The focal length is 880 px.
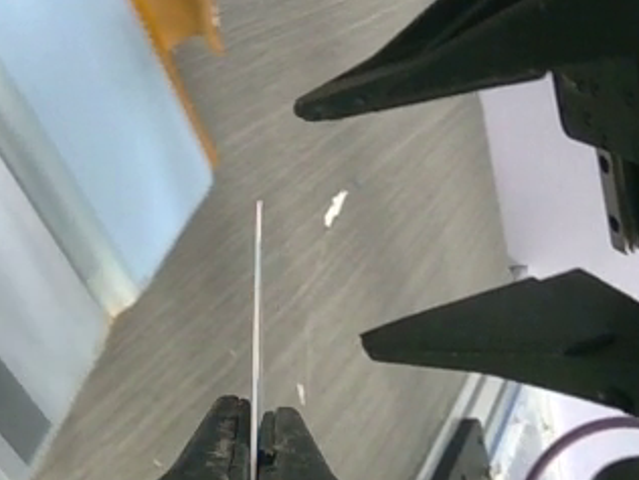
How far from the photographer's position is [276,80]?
356mm

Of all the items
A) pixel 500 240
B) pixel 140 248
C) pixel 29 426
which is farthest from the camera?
pixel 500 240

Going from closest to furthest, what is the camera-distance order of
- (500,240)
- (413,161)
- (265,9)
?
(265,9)
(413,161)
(500,240)

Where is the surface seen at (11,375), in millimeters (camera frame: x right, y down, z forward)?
(-70, 31, 192)

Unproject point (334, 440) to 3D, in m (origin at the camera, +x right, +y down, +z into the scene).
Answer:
(0.006, 0.086, 0.371)

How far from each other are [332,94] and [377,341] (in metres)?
0.080

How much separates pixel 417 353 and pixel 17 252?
12.4 cm

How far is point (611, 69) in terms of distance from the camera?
239mm

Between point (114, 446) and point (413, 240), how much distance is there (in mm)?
275

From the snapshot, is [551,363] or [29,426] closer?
[29,426]

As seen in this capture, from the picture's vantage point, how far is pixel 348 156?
1.366ft

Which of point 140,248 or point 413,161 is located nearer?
point 140,248

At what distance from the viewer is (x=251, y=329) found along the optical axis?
12.47 inches

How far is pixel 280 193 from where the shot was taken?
13.80 inches

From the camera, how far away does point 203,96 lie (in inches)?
12.06

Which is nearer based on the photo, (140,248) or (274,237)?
(140,248)

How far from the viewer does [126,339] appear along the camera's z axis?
0.829 ft

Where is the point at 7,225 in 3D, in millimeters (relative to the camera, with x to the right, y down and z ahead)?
(-72, -3, 197)

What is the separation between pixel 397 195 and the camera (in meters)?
0.468

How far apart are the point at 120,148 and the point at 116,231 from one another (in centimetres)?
2.3

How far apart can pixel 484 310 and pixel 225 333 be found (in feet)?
0.291

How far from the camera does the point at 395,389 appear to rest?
17.35 inches

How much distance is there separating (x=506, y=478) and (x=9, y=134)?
0.483 m
